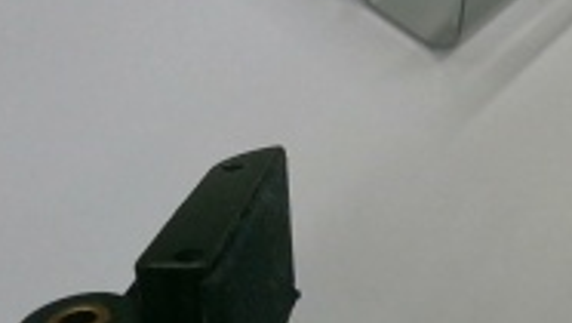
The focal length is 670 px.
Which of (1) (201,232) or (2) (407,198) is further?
(2) (407,198)

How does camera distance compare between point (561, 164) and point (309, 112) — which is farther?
point (309, 112)

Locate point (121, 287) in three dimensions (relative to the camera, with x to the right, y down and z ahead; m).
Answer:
(-0.054, 0.043, 0.234)

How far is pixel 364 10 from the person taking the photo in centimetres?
29.2

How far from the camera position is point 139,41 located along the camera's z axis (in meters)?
0.297

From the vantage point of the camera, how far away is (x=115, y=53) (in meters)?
0.295

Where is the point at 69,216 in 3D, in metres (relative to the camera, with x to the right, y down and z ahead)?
(-0.075, 0.020, 0.253)

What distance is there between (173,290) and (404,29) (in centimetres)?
22.2

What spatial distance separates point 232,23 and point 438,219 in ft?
0.415

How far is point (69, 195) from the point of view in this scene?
25.8 centimetres

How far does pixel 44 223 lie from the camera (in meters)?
0.253

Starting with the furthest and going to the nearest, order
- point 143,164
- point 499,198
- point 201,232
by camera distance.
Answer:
1. point 143,164
2. point 499,198
3. point 201,232

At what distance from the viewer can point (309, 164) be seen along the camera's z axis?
0.252m

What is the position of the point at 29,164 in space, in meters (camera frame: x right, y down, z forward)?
(-0.093, 0.002, 0.268)

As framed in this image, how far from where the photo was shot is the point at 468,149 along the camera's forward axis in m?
0.245

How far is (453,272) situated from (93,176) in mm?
136

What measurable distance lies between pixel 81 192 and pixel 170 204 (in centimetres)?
3.3

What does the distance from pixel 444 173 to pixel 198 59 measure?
0.113 meters

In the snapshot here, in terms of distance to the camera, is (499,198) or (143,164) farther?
(143,164)

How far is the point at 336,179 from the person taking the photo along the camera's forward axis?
0.807ft

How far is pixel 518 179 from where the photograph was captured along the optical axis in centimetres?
23.5

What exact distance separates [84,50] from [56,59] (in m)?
0.011

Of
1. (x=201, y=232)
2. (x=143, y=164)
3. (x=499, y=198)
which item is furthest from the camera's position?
(x=143, y=164)
